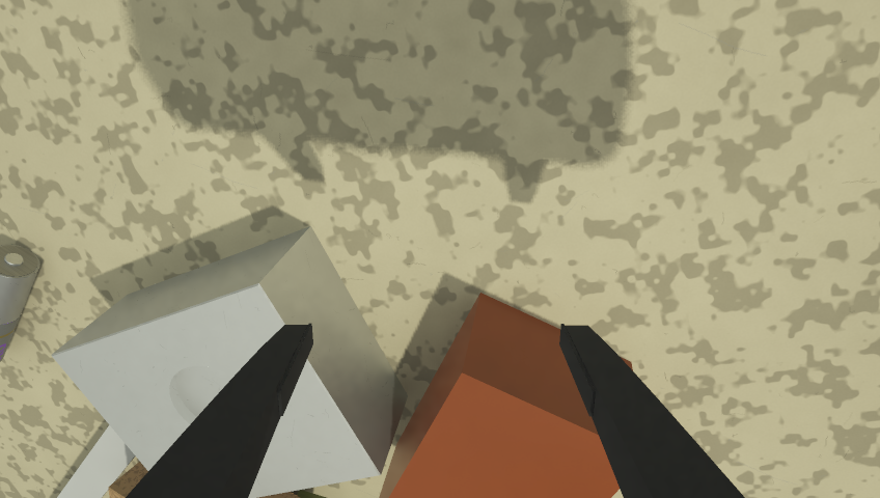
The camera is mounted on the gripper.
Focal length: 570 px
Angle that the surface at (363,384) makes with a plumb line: 0 degrees
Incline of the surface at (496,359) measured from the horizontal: 90 degrees
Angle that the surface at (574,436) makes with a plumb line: 90 degrees
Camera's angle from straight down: 29 degrees
